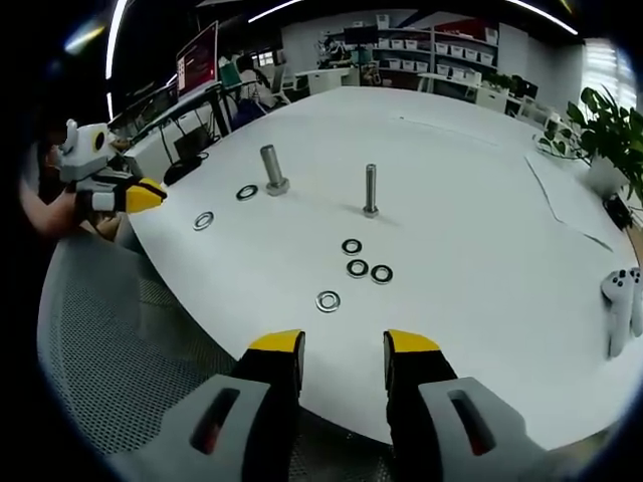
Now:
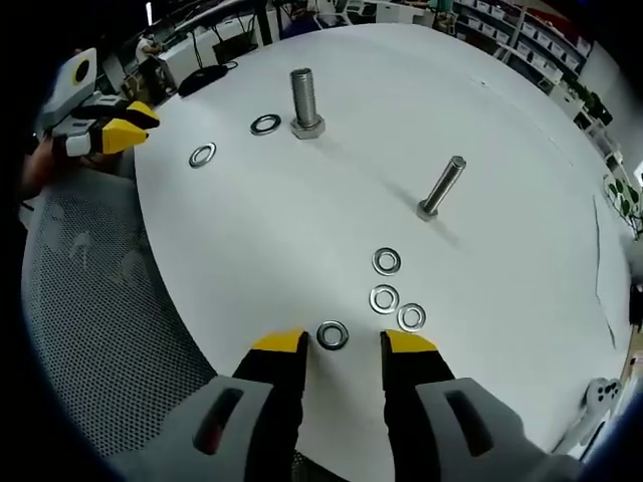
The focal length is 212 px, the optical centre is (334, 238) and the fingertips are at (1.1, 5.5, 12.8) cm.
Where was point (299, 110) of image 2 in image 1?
[271, 174]
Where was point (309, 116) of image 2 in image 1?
[278, 178]
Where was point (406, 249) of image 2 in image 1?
[362, 237]
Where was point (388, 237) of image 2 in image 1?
[347, 233]
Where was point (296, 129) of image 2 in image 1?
[270, 189]
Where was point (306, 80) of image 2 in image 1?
[271, 153]
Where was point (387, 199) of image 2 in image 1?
[341, 213]
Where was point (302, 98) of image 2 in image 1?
[271, 166]
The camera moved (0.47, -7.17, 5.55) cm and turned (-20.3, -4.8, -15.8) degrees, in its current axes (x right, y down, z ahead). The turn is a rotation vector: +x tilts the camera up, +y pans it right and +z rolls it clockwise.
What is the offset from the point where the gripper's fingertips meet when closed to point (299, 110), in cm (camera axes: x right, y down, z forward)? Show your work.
Match in image 1: (271, 174)
Lens distortion: too large to triangulate
Depth by eye: about 16.3 cm
Right of the camera: about -3.1 cm
Down from the camera: about -11.4 cm
From the fingertips = (right, down, depth) - fingertips = (-3.1, -11.4, 16.3) - (1.1, 5.5, 12.8) = (-4.2, -16.9, 3.5) cm
Between the fingers? no
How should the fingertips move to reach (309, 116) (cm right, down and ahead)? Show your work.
Match in image 1: (278, 178)
Lens distortion: too large to triangulate
Depth by eye: about 17.1 cm
Right of the camera: about -2.3 cm
Down from the camera: about -11.2 cm
From the fingertips = (right, down, depth) - fingertips = (-2.3, -11.2, 17.1) - (1.1, 5.5, 12.8) = (-3.4, -16.7, 4.3) cm
Between the fingers? no
